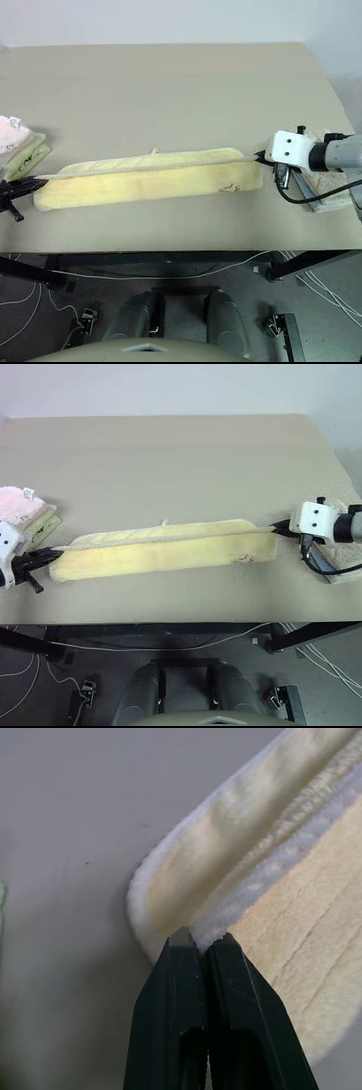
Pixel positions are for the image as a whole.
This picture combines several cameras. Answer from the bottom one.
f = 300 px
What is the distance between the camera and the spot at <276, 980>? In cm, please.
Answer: 10.7
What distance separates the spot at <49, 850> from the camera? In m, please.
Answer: 0.180
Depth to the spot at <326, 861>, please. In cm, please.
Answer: 13.0
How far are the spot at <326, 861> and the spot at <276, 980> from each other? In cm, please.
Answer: 5.9
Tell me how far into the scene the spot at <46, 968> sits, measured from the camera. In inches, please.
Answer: 5.7
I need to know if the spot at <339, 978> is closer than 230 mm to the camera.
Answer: yes
